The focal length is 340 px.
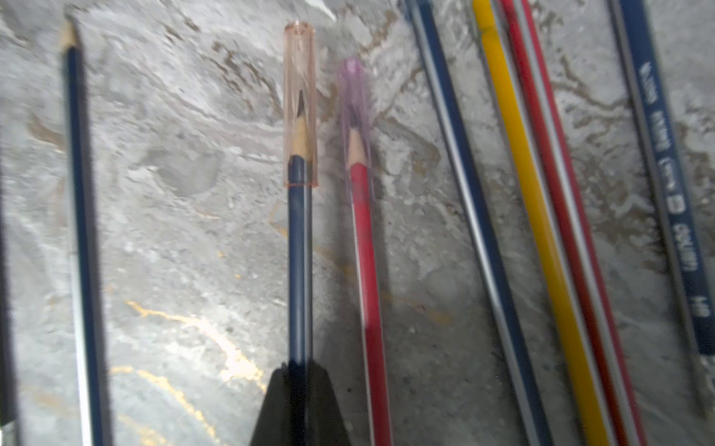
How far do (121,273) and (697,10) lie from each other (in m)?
0.213

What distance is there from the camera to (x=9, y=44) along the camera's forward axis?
120 millimetres

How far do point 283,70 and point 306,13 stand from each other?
0.095 ft

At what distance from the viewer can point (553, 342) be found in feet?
0.386

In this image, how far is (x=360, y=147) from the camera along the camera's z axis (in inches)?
4.50

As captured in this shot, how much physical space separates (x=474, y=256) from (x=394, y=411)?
2.13 inches

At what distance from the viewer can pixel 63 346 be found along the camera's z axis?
4.56 inches

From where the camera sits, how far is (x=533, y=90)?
0.115 m

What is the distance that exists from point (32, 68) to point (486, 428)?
0.214m

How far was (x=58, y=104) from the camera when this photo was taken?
11.9cm

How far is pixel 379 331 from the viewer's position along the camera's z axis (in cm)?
11.3

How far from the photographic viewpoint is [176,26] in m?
0.120

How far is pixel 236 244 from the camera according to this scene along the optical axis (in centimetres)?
11.7

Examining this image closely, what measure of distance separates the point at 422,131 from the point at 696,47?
87 mm

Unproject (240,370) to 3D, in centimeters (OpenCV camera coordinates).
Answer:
(-4.2, 4.8, 11.6)

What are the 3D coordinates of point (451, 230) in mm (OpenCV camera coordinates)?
(30, 2, 118)

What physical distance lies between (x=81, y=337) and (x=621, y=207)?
0.189 meters

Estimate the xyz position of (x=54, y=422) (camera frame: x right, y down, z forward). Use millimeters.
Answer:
(-114, 70, 115)
